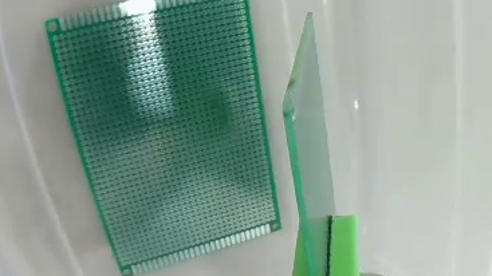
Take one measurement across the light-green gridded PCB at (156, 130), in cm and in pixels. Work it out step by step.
Physical size ≈ 8.1 cm
Edges: (79, 150), (262, 105)
Size in the image = √((262 − 79)² + (150 − 105)²) = 188 px
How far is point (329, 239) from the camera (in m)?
0.13
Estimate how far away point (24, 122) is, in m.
0.18
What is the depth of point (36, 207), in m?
0.19
